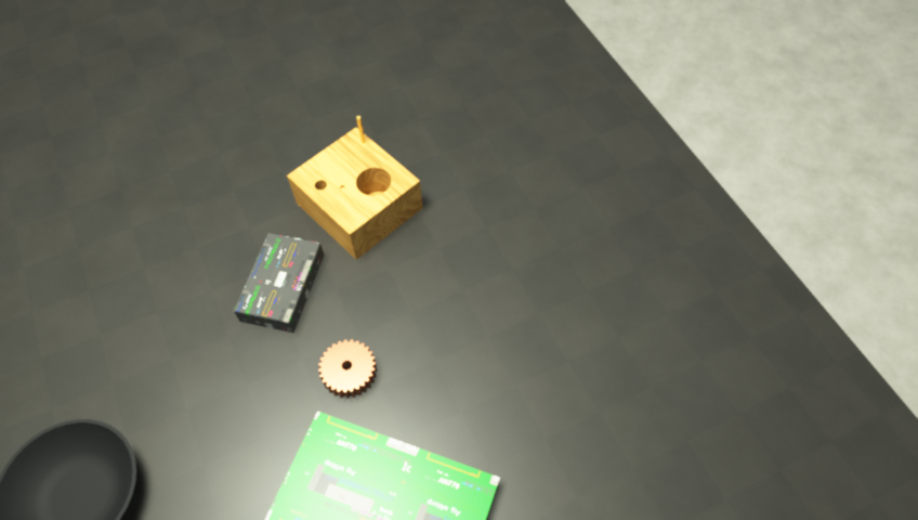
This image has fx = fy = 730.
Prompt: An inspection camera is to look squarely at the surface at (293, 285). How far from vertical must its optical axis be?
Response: 0°

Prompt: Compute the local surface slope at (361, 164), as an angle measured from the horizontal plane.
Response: 1°

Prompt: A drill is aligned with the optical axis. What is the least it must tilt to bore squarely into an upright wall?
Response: 59°

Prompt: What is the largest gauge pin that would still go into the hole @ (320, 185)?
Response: 1.3cm

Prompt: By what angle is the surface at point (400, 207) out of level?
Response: 90°

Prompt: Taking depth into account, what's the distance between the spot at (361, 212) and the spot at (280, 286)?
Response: 10.2cm

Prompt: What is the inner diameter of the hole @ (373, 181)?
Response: 3.5cm

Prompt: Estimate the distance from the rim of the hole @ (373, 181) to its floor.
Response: 4.0cm

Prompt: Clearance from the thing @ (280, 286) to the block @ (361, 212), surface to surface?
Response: 1.9cm

